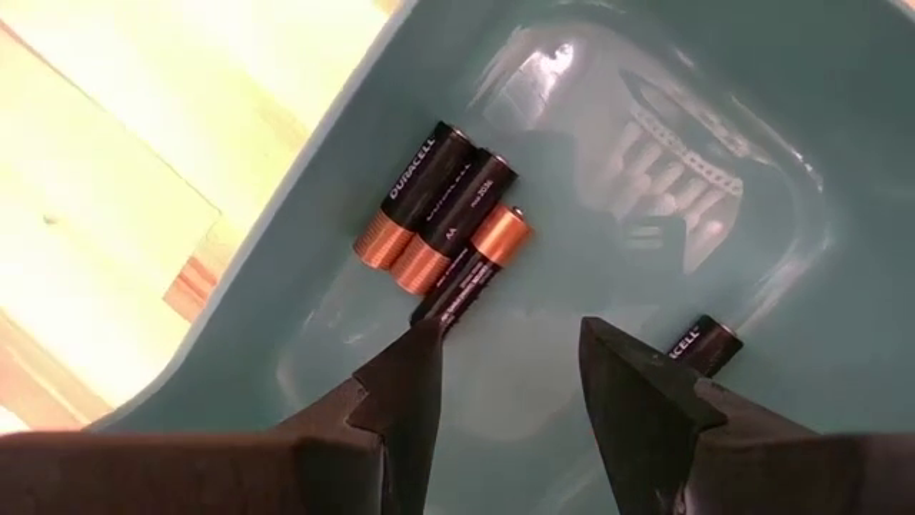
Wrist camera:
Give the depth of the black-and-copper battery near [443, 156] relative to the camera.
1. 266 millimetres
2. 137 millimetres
2. 137 millimetres
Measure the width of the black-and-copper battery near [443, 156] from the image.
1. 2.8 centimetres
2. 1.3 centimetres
2. 1.3 centimetres
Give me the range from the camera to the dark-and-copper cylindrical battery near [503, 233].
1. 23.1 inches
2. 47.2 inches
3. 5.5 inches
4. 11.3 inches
3. 5.5 inches
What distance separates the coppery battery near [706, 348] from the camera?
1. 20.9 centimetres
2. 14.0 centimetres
2. 14.0 centimetres
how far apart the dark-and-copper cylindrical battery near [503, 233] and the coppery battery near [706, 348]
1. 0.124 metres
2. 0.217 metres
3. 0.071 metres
3. 0.071 metres
